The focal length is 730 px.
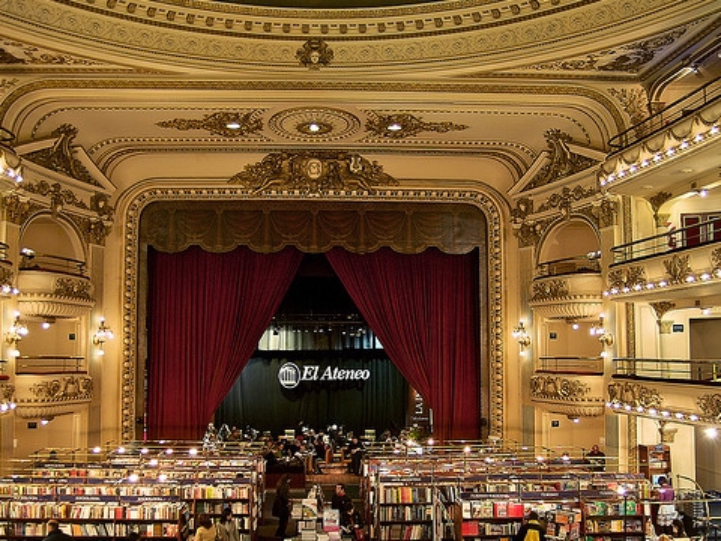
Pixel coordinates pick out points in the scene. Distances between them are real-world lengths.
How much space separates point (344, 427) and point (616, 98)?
1283 cm

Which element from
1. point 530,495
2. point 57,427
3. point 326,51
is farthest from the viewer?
point 57,427

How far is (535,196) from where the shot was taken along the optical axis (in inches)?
638

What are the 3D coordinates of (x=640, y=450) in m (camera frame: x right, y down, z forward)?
(4.78, 3.06, 12.55)

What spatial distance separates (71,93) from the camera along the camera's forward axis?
12624 mm

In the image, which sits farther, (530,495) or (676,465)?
(676,465)

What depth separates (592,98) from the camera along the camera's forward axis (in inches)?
507

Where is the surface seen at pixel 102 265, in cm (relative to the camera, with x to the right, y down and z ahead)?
(-575, -12, 1625)

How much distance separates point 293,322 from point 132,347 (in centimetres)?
552

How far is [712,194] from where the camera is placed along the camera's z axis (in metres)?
13.2

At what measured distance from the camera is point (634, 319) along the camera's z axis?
13.0m

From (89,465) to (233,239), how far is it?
6589mm

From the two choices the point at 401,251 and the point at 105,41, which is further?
the point at 401,251

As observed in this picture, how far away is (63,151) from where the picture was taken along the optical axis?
14.7 m

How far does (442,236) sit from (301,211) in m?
3.44

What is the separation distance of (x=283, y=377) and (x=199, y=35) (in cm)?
1217

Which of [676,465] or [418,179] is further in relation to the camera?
[418,179]

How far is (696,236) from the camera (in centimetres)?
1335

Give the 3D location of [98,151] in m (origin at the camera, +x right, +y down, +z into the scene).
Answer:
(-5.69, -2.59, 15.80)

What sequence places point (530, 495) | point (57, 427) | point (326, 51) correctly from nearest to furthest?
point (530, 495)
point (326, 51)
point (57, 427)

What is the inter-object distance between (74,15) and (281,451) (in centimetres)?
1138

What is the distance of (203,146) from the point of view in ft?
52.7

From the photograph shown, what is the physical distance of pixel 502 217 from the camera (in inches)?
689
